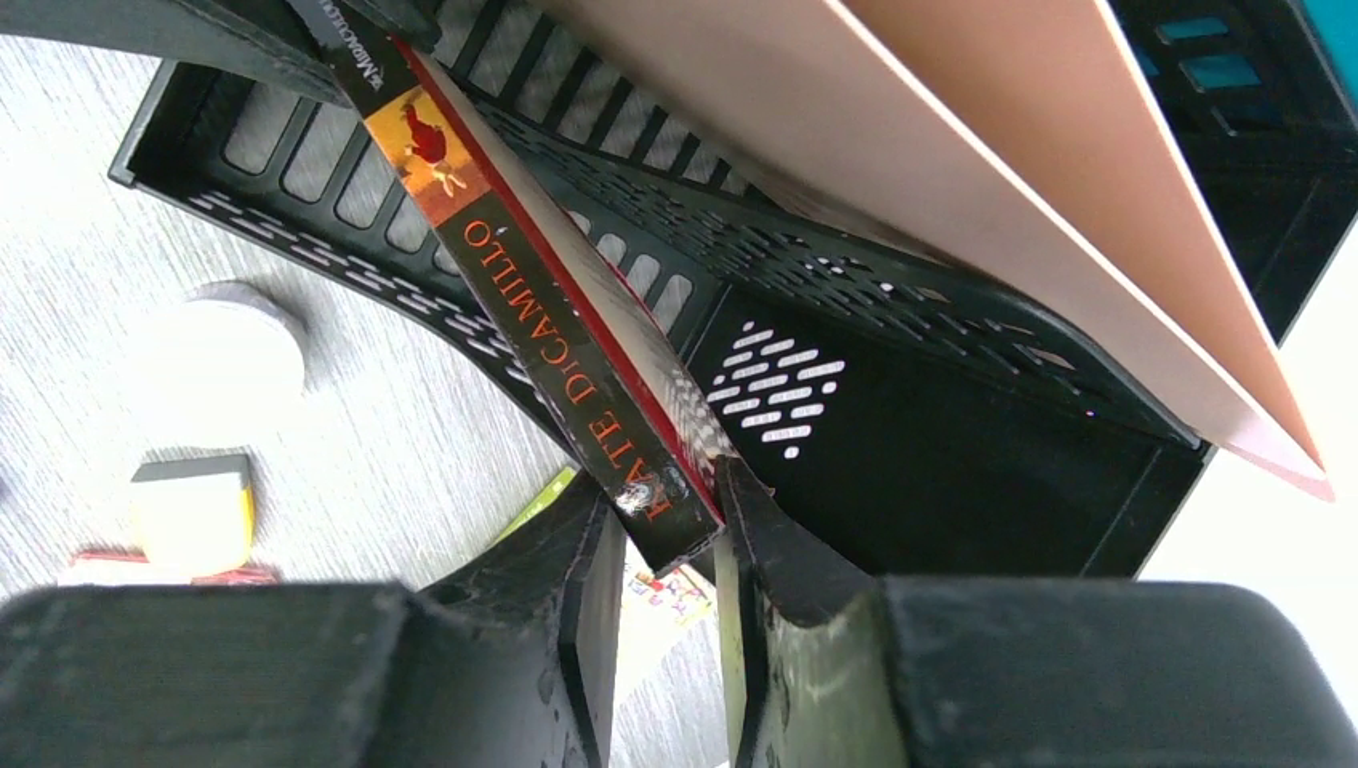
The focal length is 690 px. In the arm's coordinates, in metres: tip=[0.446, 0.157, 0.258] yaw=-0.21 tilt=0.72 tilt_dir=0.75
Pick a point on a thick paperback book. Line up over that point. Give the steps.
Thick paperback book: pixel (634, 416)
Spot straight below the gripper: (466, 290)
Offset right in the image ≈ -0.018 m (measured in the arm's xy plane; from this camera angle, the point appears right of the landing spot)
Offset up in the image ≈ 0.023 m (measured in the arm's xy plane; from this camera angle, the point appears below the landing spot)
Image right, in the arm's axes = (cos(yaw), sin(yaw)) = (cos(-0.21), sin(-0.21)) = (0.978, -0.208)
Image up, in the arm's axes = (-sin(yaw), cos(yaw)) = (0.208, 0.978)
Move = offset right · image right + offset up · image up = -0.018 · (0.978, -0.208) + 0.023 · (0.208, 0.978) = (-0.013, 0.026) m
Target = tip + move = (0.446, 0.157) + (-0.013, 0.026) = (0.433, 0.183) m
Length of the move = √((-0.013)² + 0.026²) = 0.029 m
Lined up to begin with (within 0.02 m)? 0.029 ≥ 0.02, so no
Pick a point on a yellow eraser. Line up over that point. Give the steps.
Yellow eraser: pixel (191, 495)
Spot straight below the gripper: (466, 290)
Offset right in the image ≈ -0.131 m
Offset up in the image ≈ -0.081 m
Image right, in the arm's axes = (cos(yaw), sin(yaw)) = (cos(-0.21), sin(-0.21)) = (0.978, -0.208)
Image up, in the arm's axes = (-sin(yaw), cos(yaw)) = (0.208, 0.978)
Move = offset right · image right + offset up · image up = -0.131 · (0.978, -0.208) + (-0.081) · (0.208, 0.978) = (-0.145, -0.052) m
Target = tip + move = (0.446, 0.157) + (-0.145, -0.052) = (0.301, 0.105) m
Length of the move = √((-0.145)² + (-0.052)²) = 0.154 m
Lined up to begin with (within 0.02 m)? 0.154 ≥ 0.02, so no
